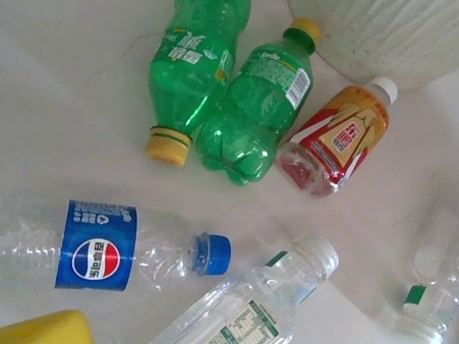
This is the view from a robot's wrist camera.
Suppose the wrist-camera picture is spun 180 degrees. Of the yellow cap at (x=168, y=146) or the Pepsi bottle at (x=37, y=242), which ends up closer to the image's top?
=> the Pepsi bottle
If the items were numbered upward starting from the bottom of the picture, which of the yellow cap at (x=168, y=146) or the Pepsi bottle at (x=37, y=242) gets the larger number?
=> the yellow cap
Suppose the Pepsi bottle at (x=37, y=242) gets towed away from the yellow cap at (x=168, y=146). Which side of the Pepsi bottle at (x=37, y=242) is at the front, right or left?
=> left
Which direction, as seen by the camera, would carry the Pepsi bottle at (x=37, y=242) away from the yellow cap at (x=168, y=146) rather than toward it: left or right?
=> left
